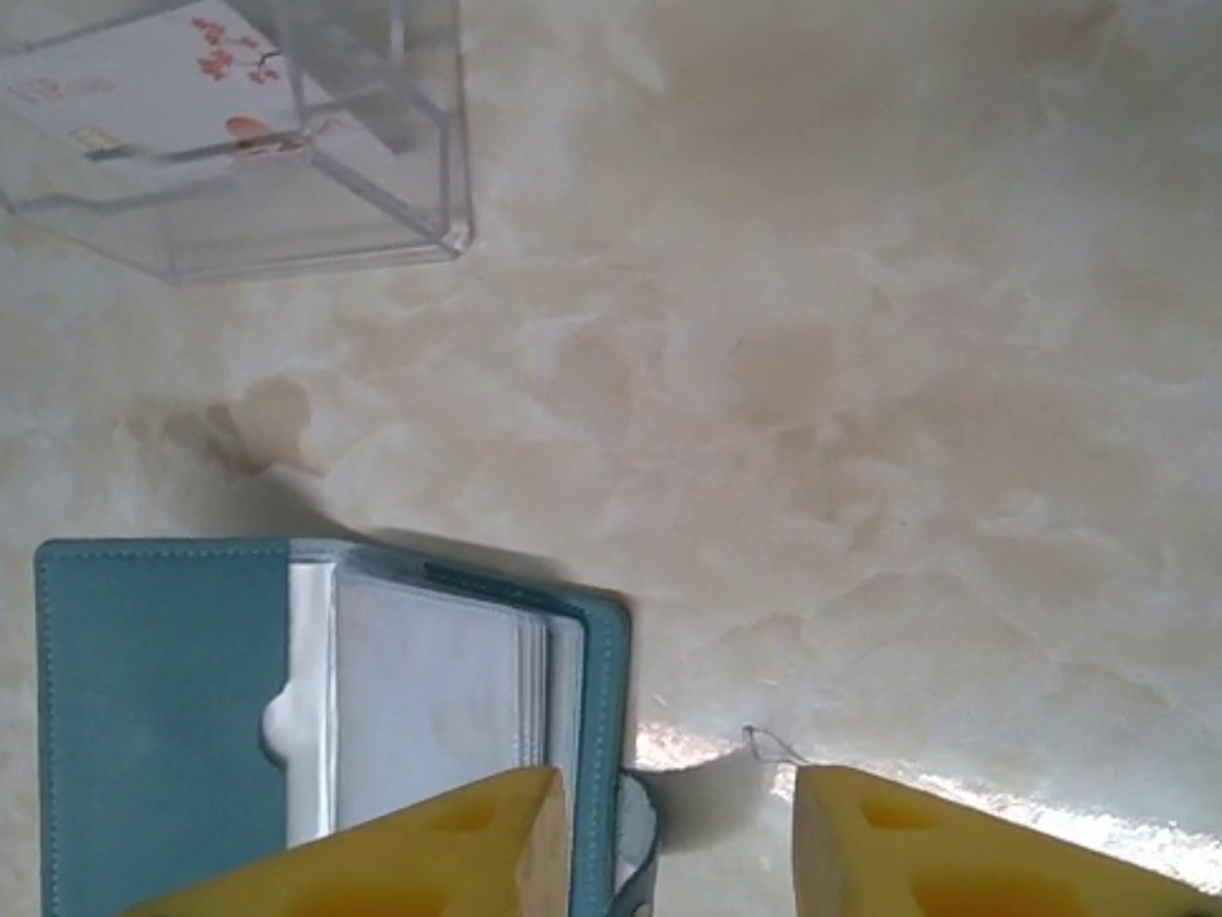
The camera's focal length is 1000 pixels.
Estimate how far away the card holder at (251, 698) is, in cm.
25.3
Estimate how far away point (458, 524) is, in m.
0.247
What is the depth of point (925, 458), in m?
0.193
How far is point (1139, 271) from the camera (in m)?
0.173
